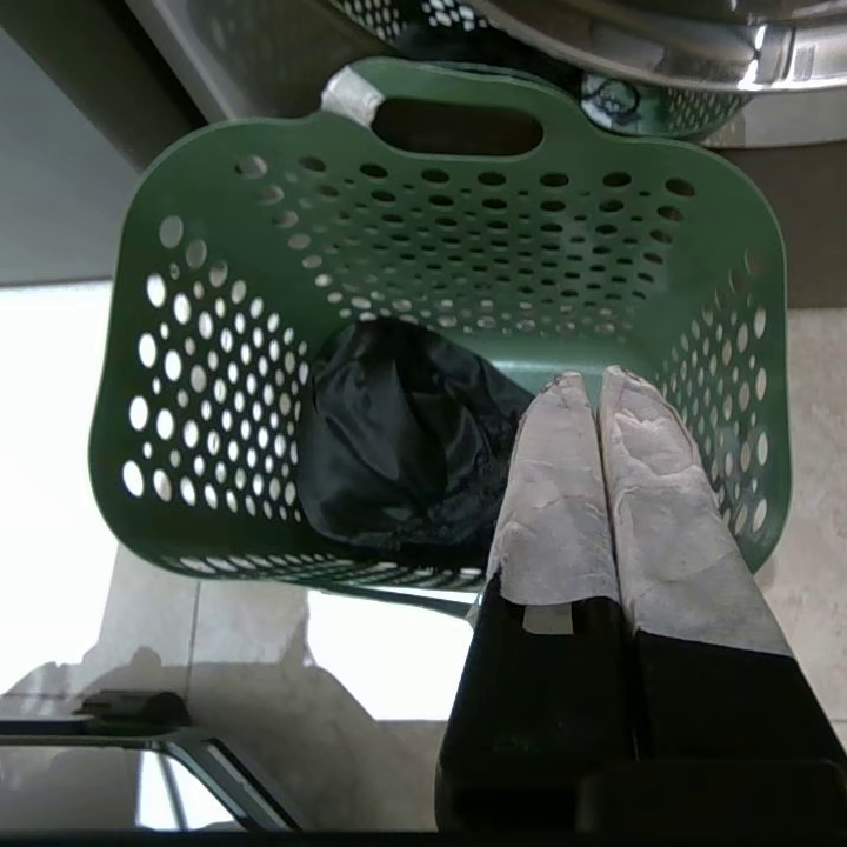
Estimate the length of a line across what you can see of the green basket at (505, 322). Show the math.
Actual size ≈ 38.2 cm
Edge pixels: (108, 331), (787, 316)
Apparent size = sqrt((787 - 108)^2 + (331 - 316)^2) = 679 px
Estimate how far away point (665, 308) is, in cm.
61.3
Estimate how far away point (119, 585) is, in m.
0.693
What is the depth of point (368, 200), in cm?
51.7
